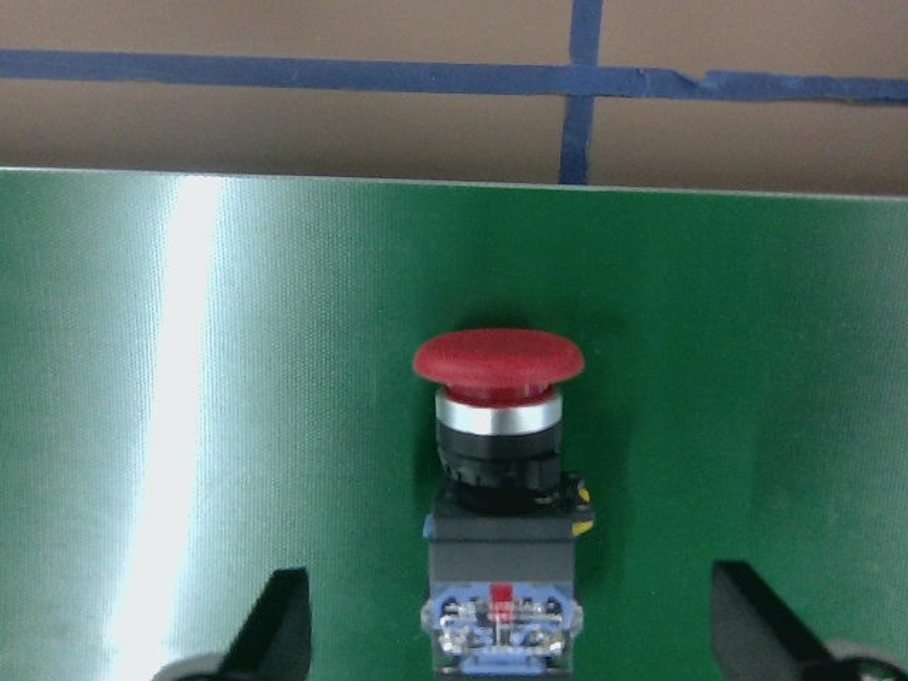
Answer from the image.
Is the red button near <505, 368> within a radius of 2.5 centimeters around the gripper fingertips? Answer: No
